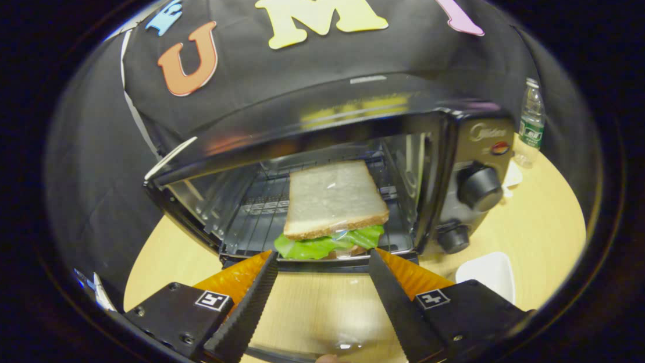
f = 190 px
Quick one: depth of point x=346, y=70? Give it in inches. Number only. 17.4
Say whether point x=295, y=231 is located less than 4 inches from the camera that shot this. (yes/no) No
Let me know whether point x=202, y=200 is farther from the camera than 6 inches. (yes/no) Yes
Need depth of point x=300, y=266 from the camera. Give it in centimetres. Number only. 20.7
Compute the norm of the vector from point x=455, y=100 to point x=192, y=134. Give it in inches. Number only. 31.4
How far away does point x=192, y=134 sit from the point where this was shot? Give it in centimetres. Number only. 59.0
